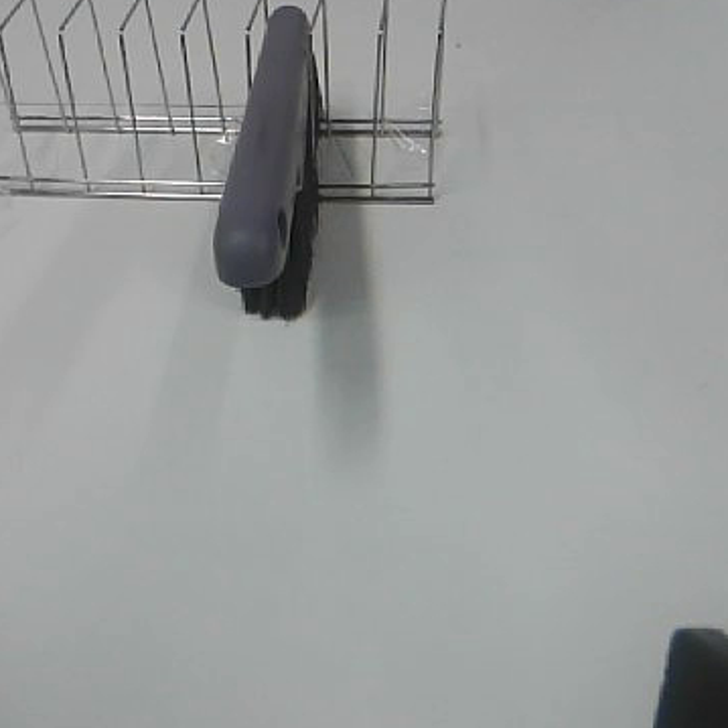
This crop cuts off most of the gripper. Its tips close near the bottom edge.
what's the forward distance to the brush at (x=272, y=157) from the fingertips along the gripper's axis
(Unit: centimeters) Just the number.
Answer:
36.4
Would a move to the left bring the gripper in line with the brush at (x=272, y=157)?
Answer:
yes
